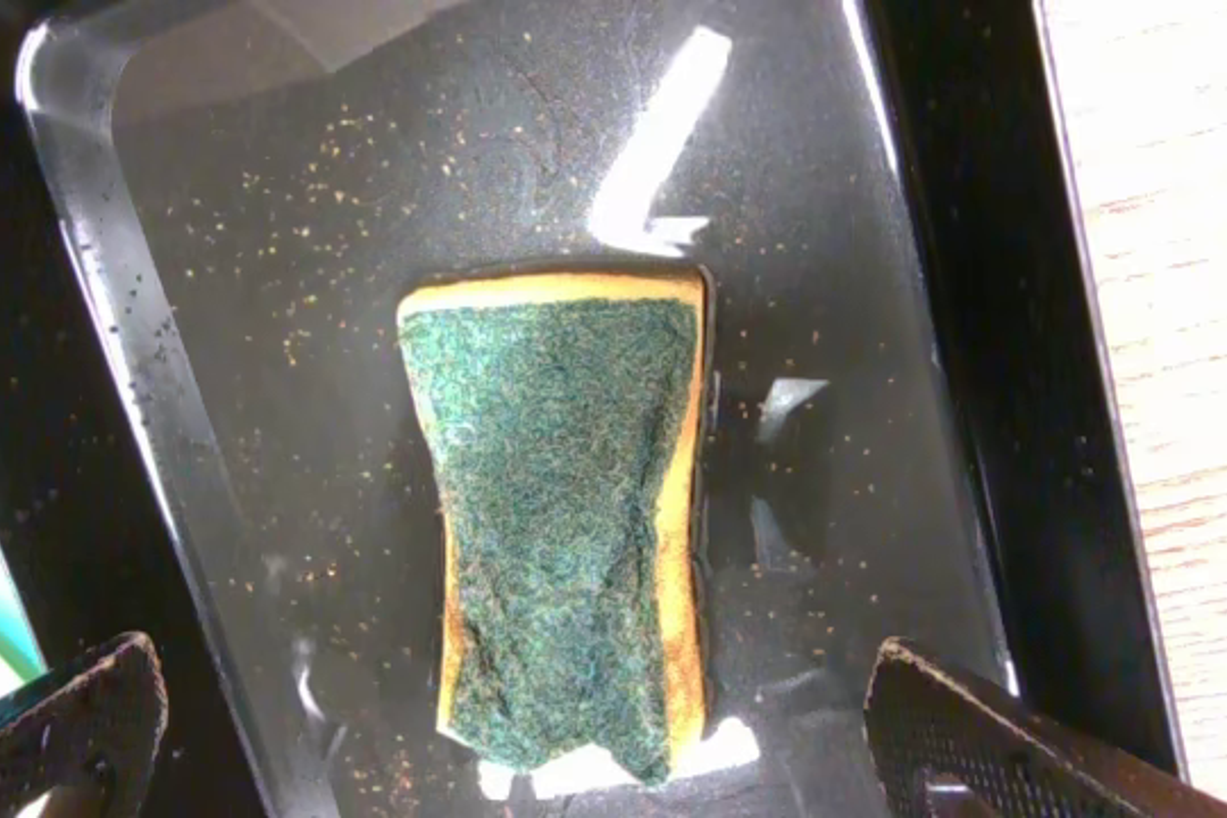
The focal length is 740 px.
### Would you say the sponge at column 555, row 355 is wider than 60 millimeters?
No.

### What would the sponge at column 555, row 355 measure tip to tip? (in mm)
90 millimeters.

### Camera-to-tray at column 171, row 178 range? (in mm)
160 millimeters.

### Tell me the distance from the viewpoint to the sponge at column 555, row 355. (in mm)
123 millimeters.

